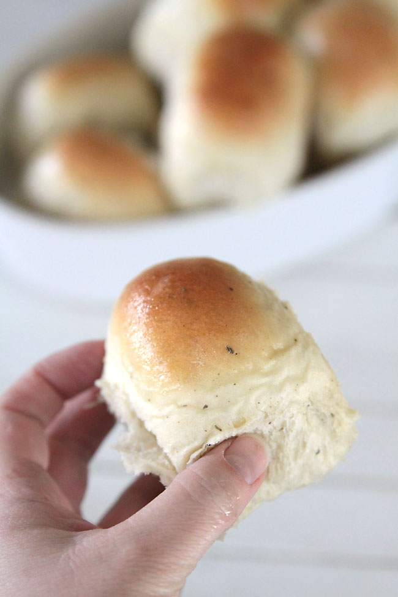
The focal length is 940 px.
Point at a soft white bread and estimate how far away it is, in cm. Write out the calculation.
Pixel: (220, 376)
Edge pixels: (113, 311), (345, 453)
Span in the image = √((345 − 113)² + (453 − 311)²) = 272 px
Actual span ≈ 8.0 cm
Depth = focal length × actual span / span in the image = 940 × 8.0 / 272 = 27.6 cm
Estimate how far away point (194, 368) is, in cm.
26.7
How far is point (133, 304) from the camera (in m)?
0.282
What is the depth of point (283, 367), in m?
0.273
